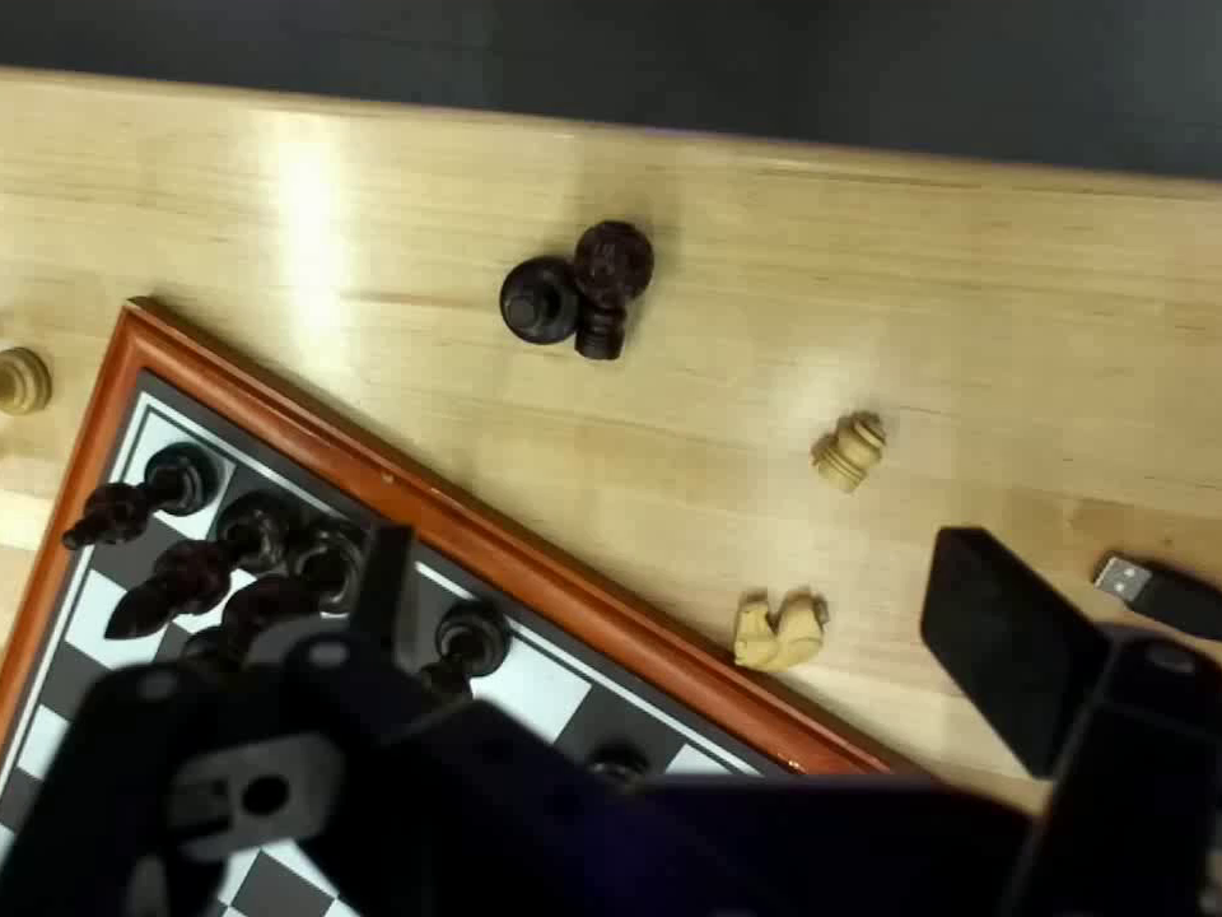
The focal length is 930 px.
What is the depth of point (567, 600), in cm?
33.6
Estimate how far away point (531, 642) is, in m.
0.341
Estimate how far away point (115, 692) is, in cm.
10.3
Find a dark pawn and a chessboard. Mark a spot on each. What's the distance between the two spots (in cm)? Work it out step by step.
Dark pawn: at (177, 488), depth ≈ 34.8 cm
Chessboard: at (607, 679), depth ≈ 33.6 cm
Difference in the image plane ≈ 17.3 cm
Depth difference = 34.8 - 33.6 = 1.2 cm
Total distance = sqrt(difference in the image plane^2 + depth difference^2) = sqrt(17.3^2 + 1.2^2) = 17.3 cm
